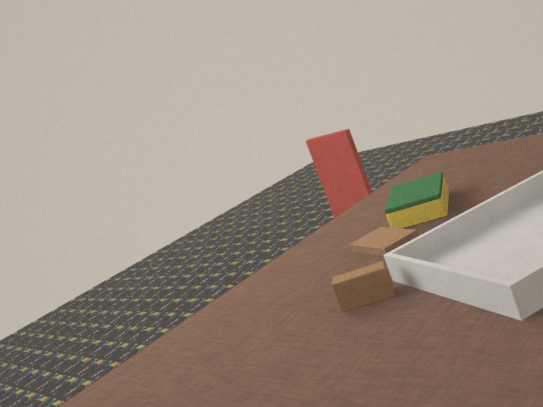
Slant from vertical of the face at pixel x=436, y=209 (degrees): 0
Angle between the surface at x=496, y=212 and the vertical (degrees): 0
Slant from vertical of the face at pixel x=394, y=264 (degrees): 0
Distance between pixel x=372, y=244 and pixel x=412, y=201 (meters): 0.080
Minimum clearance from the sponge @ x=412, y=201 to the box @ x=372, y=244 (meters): 0.009
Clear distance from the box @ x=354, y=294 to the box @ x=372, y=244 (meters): 0.091
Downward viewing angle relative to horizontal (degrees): 11
